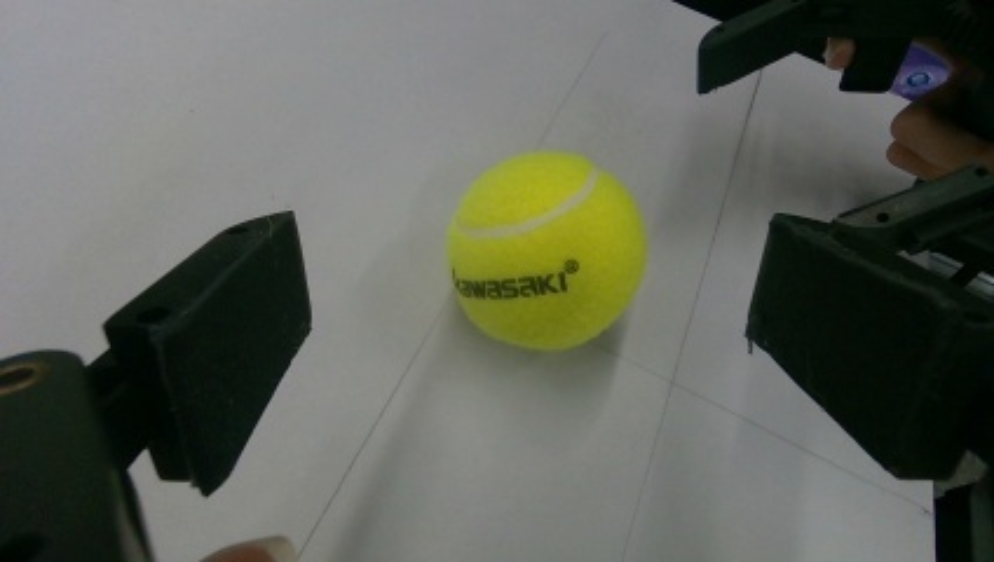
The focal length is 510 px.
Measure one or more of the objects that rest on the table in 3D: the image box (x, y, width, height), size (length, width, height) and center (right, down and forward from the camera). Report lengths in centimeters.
1. yellow tennis ball: [448, 152, 199, 197], [5.8, 5.1, 6.5], [1.2, -0.2, 17.2] cm

